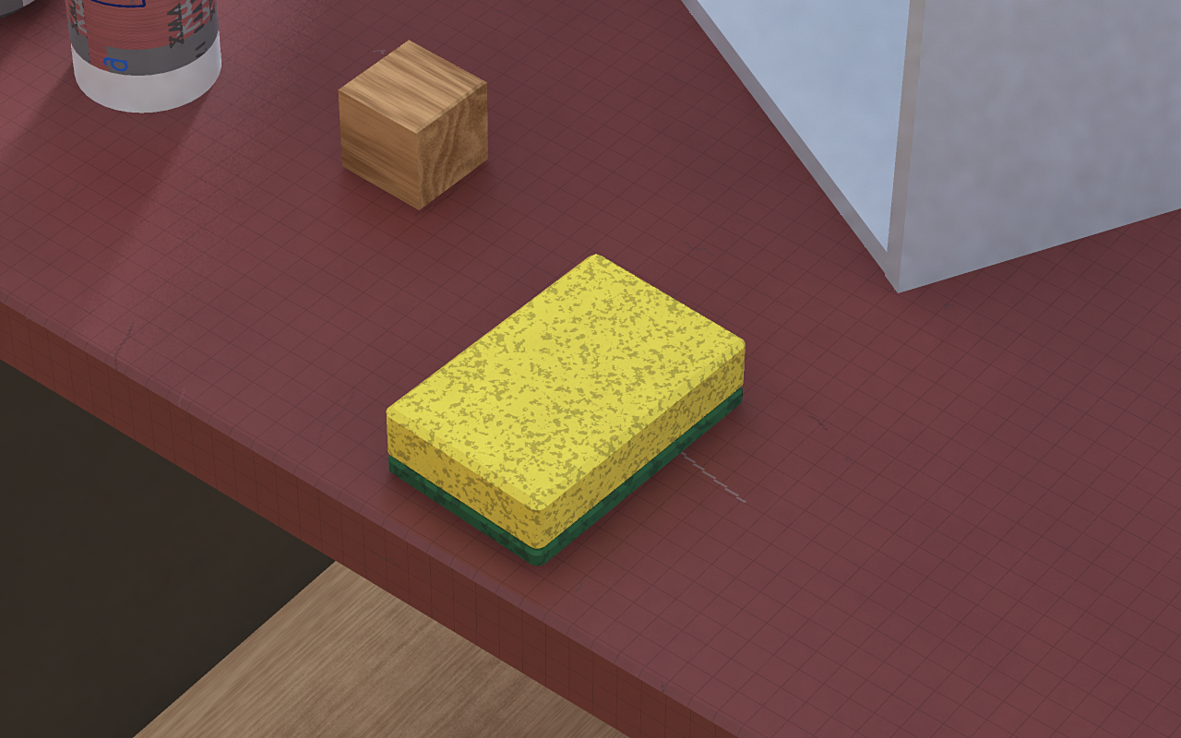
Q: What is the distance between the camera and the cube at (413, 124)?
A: 1.024 m
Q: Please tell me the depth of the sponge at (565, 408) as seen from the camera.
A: 0.946 m
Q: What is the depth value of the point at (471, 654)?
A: 2.163 m
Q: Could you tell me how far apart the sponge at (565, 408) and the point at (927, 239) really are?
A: 0.132 m
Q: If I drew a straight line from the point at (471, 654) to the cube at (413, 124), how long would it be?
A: 1.168 m
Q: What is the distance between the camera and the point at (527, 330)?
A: 0.969 m
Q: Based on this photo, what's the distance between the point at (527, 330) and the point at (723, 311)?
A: 0.072 m
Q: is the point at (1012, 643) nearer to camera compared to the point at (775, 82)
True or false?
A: true
